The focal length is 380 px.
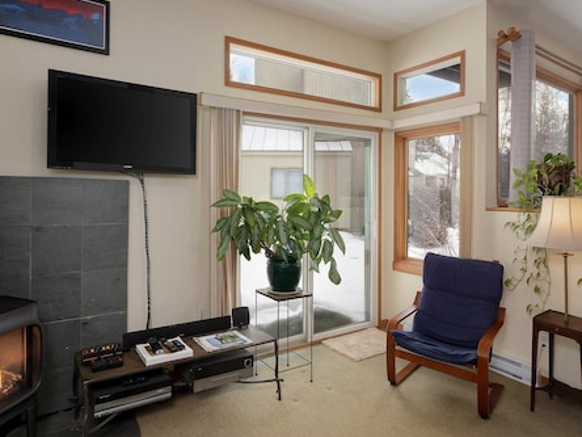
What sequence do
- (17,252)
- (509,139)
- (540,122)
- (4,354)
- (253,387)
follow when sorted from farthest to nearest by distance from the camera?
(540,122), (509,139), (253,387), (17,252), (4,354)

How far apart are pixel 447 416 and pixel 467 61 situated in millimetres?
3003

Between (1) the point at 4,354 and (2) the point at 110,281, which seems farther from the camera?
(2) the point at 110,281

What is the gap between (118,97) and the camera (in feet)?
8.37

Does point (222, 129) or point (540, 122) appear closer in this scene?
point (222, 129)

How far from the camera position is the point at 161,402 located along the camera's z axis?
8.69ft

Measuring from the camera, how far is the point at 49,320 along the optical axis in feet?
7.77

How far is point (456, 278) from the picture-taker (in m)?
3.29

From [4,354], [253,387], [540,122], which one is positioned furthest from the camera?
[540,122]

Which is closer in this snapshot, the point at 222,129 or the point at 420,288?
the point at 222,129

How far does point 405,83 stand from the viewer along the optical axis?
4.26m

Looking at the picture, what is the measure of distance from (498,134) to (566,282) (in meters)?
1.46

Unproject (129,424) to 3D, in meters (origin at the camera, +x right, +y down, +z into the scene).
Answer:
(-1.07, 1.35, 2.37)

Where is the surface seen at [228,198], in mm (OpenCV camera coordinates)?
(-488, -149, 2852)

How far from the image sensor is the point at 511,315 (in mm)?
3379

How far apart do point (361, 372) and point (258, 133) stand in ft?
7.53

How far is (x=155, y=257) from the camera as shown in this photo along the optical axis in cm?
283

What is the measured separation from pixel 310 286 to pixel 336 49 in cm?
242

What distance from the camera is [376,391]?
9.74 ft

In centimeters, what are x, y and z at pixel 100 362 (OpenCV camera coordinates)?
(-117, 88, 219)

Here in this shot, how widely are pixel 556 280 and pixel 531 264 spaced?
0.20 metres

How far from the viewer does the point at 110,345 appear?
2.41 meters

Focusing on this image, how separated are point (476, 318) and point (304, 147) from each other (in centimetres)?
210
